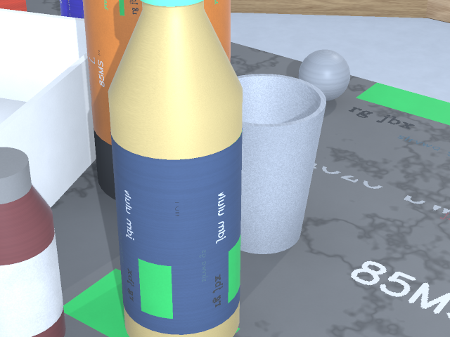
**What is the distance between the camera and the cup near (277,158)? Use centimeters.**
46 centimetres

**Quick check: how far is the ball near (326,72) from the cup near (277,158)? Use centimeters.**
21 centimetres

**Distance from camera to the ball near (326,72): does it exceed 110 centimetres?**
nope

